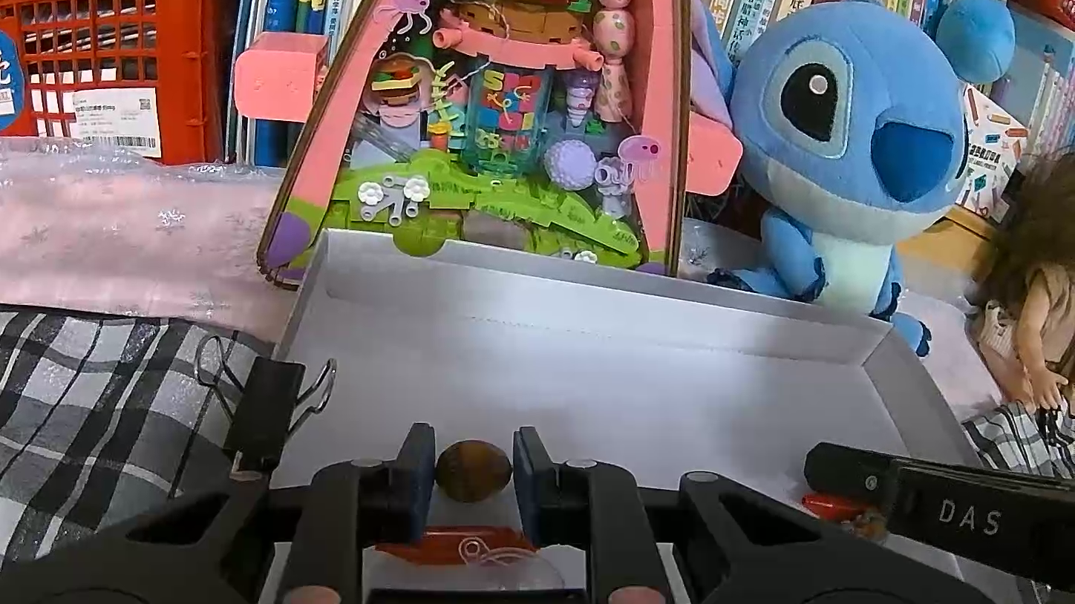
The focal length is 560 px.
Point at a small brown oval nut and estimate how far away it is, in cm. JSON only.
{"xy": [474, 471], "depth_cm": 16.1}
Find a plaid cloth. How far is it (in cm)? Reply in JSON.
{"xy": [36, 418], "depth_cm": 14.4}
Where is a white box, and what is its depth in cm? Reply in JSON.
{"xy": [629, 351], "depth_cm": 22.8}
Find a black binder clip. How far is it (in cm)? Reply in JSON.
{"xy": [266, 410], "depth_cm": 13.9}
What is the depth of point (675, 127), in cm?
19.0
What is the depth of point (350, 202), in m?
0.22
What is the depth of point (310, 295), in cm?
19.3
